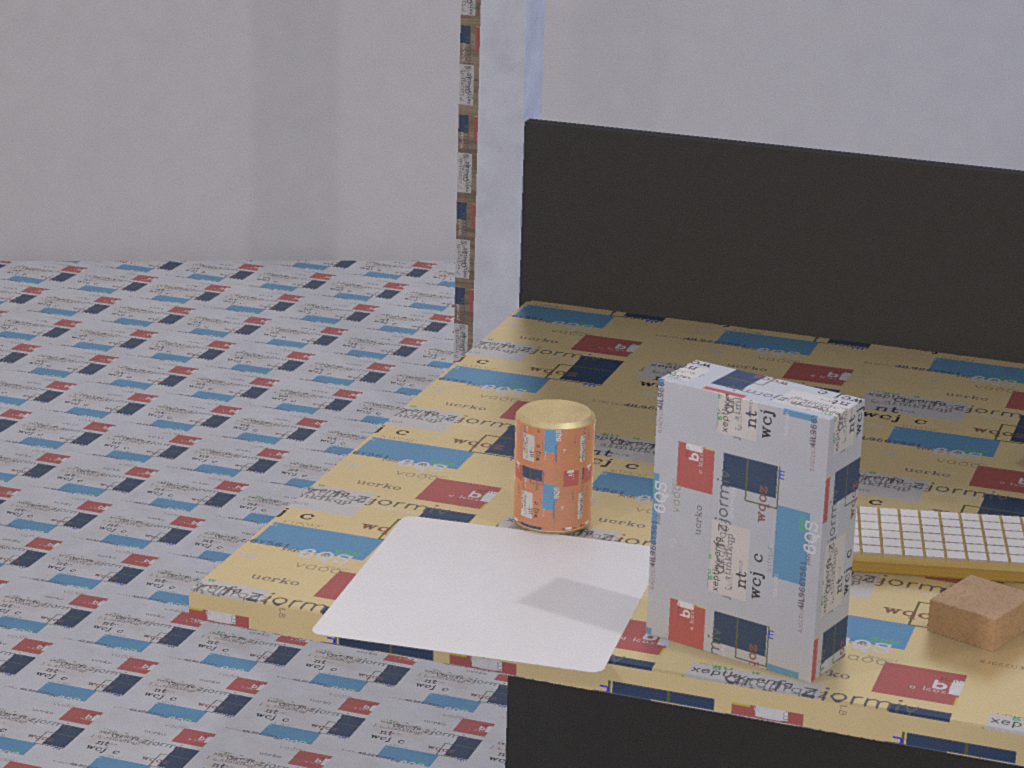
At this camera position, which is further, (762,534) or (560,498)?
(560,498)

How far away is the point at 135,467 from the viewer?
4.528m

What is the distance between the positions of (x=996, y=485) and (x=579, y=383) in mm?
490

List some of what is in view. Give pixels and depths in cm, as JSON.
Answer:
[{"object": "box", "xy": [754, 518], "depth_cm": 202.9}]

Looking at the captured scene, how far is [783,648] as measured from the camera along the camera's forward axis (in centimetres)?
204.6

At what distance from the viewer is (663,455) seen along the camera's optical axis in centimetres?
206.4

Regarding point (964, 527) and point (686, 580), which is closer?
point (686, 580)

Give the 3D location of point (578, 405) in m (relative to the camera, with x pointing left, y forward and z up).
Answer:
(-0.062, 2.333, -0.020)

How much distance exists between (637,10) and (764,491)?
12.409ft

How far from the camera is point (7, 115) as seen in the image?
5.619m

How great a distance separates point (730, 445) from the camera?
2.024m

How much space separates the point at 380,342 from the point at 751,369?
251.7 cm

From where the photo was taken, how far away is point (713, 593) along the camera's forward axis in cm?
207.1

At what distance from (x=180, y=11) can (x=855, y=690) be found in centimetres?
384.9

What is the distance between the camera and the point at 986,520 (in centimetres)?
234.0

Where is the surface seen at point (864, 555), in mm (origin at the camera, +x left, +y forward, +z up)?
(-319, 2260, -155)

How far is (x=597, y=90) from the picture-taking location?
225.70 inches

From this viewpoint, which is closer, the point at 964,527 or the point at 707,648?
the point at 707,648
